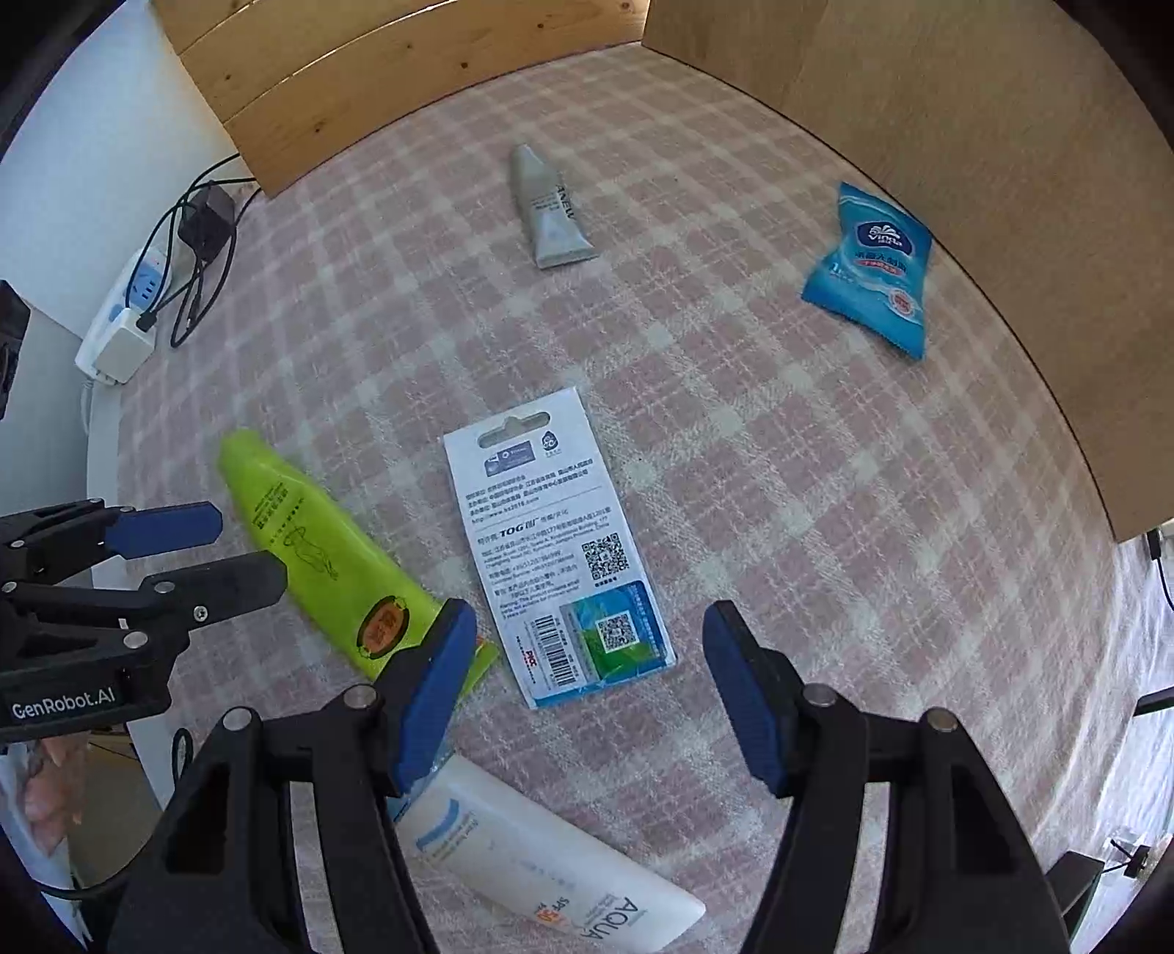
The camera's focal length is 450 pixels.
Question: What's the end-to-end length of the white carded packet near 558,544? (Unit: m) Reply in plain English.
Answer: The maximum extent of the white carded packet near 558,544 is roughly 0.110 m.

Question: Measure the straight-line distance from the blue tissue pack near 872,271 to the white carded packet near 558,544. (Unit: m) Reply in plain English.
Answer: The actual distance between the blue tissue pack near 872,271 and the white carded packet near 558,544 is close to 0.200 m.

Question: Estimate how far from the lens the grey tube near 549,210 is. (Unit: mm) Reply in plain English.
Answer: The camera is separated from the grey tube near 549,210 by 199 mm.

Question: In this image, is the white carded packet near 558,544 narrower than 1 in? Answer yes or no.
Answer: no

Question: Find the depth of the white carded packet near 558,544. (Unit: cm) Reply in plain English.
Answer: In camera coordinates, the white carded packet near 558,544 has a depth of 16.0 cm.

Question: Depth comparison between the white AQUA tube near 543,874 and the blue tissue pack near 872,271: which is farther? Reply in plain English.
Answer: Depth comparison of the white AQUA tube near 543,874 and the blue tissue pack near 872,271: the farther is the blue tissue pack.

